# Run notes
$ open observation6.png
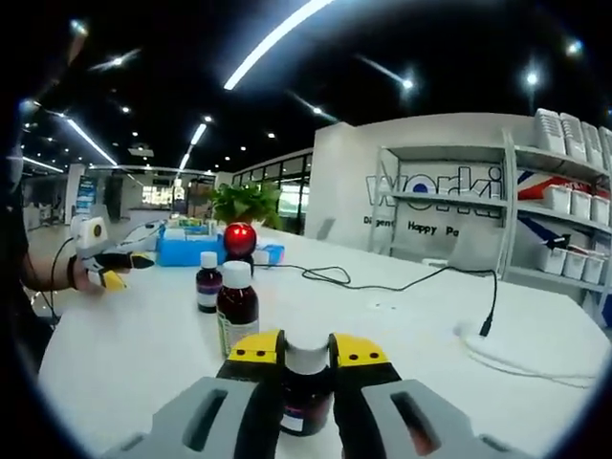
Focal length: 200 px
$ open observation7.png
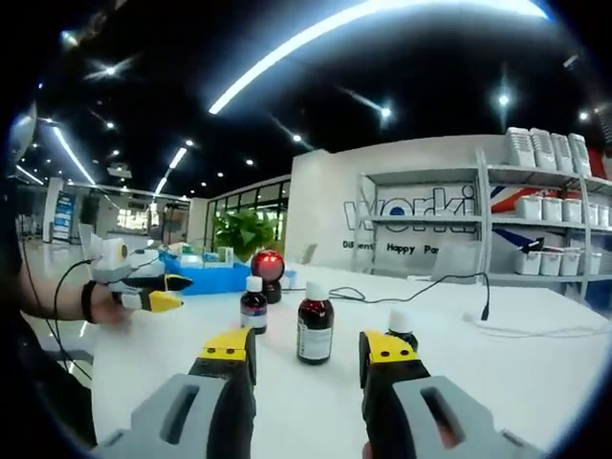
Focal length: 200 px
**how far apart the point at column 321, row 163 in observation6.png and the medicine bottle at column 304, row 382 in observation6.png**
11.4 ft

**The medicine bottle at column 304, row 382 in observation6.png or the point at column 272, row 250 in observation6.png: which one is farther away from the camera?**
the point at column 272, row 250 in observation6.png

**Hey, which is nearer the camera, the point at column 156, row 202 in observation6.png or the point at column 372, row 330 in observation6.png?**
the point at column 372, row 330 in observation6.png

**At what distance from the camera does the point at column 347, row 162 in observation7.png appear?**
10.1 ft

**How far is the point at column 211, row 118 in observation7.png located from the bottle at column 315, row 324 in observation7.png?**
11.5 ft

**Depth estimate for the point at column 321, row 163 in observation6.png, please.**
10.8 ft

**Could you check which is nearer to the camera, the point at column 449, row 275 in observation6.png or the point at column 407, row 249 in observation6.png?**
the point at column 449, row 275 in observation6.png

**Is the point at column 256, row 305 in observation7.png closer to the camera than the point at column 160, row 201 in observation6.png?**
yep

